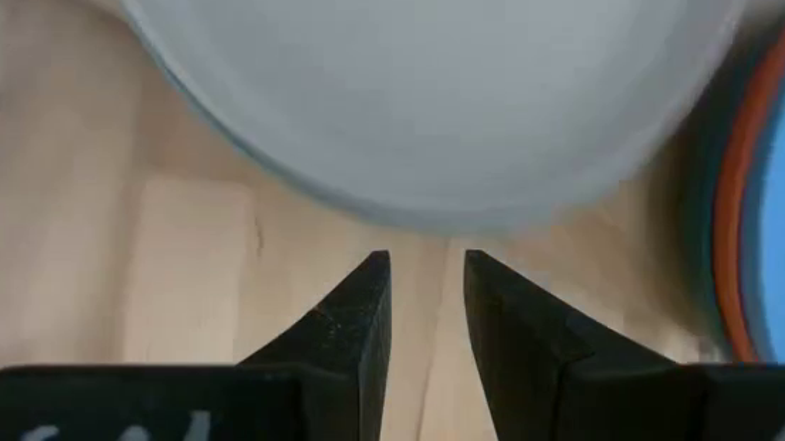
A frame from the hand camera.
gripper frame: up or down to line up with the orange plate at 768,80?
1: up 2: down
1: up
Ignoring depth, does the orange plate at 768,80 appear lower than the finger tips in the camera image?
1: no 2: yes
1: no
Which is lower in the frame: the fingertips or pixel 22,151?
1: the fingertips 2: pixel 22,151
1: the fingertips
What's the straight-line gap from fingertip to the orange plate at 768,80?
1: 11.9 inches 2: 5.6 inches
2: 5.6 inches
